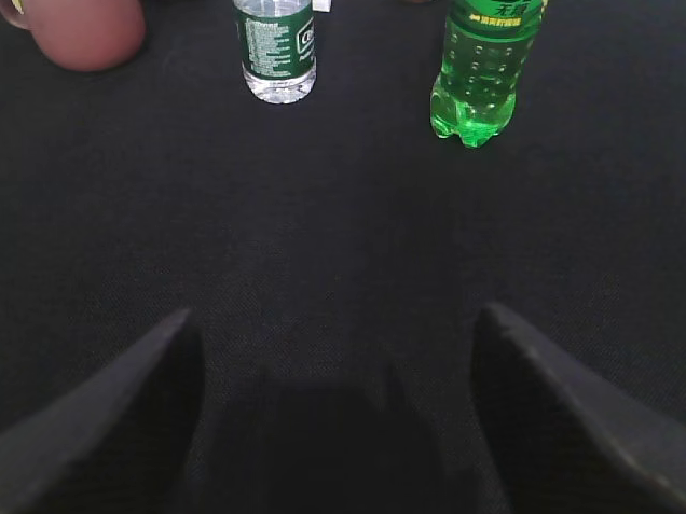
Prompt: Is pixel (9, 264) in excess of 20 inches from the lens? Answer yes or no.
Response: no

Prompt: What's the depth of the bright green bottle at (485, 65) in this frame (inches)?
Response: About 11.2 inches.

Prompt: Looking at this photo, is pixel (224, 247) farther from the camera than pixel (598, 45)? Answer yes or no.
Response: no

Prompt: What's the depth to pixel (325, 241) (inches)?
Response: Estimated at 11.7 inches.

